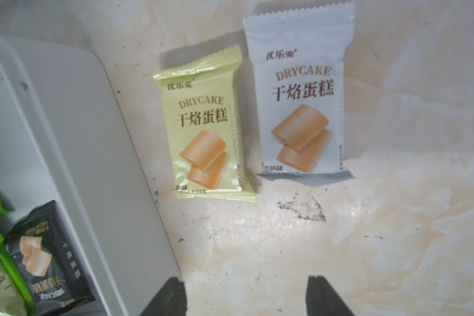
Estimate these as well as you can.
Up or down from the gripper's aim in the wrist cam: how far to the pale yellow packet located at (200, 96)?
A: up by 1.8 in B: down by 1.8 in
A
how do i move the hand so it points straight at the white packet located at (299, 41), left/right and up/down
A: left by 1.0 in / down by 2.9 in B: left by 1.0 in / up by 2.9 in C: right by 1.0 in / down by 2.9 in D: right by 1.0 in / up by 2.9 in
D
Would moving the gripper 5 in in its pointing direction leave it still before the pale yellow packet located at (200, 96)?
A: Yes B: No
B
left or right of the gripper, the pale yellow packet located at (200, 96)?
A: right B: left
B
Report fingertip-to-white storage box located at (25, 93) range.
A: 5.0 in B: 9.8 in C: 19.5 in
A
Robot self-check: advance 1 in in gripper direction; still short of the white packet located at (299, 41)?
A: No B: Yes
B
